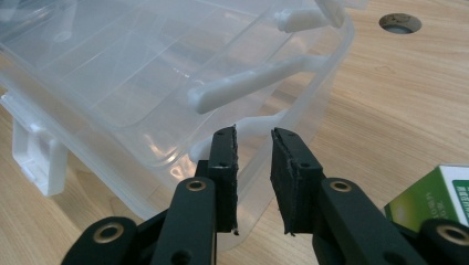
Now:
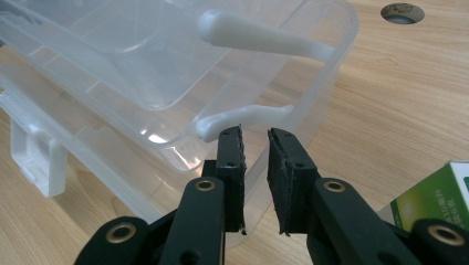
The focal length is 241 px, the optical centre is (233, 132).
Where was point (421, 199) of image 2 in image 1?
[413, 202]
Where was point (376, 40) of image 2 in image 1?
[374, 48]
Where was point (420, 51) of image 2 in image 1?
[418, 60]
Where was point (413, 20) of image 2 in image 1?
[410, 30]
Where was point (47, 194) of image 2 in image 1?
[46, 194]
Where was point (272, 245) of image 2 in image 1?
[267, 248]
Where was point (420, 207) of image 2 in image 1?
[412, 210]
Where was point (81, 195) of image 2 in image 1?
[79, 195]
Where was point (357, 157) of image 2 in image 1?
[354, 162]
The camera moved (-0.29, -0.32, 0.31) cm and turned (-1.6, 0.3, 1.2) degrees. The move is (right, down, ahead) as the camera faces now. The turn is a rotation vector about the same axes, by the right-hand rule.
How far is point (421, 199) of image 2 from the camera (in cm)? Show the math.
Same point in image 1: (413, 202)
Lens distortion: small
With the camera's turn undone = (413, 202) rotated by (1.6, -0.3, -1.2) degrees = (411, 191)
Shift in x = 411 - 421 = -10 px
Pixels from centre = 411 - 233 = 178 px
Depth = (focal length * move right - pixels from centre * move ahead) / shift = (241 * (-0.29) - 178 * 0.31) / (-10) = (-69.89 - 55.18) / (-10) = -125.07 / (-10) = 12.5 cm
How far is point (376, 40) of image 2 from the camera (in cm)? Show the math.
Same point in image 1: (374, 48)
Lens distortion: small
With the camera's turn undone = (374, 48) rotated by (1.6, -0.3, -1.2) degrees = (372, 38)
Shift in x = 372 - 376 = -4 px, too small to triangulate
Estimated depth ~ 29.2 cm
